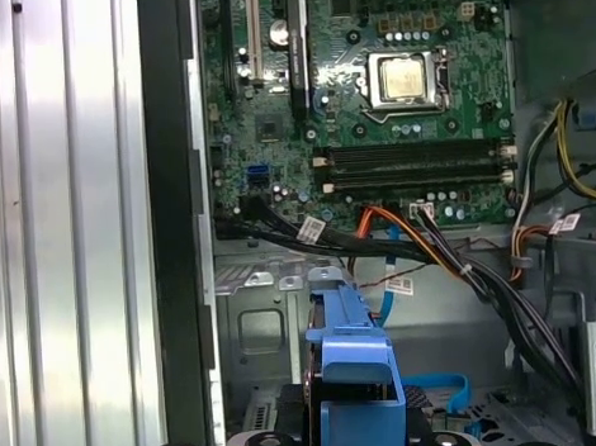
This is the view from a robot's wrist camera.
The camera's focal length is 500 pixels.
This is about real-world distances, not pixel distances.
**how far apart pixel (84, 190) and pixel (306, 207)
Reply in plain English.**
Close to 184 millimeters.

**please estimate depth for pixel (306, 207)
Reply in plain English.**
Maybe 399 millimeters.

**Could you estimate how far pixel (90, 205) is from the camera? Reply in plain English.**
Somewhere near 418 millimeters.

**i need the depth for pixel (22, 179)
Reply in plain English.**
Estimated at 418 millimeters.

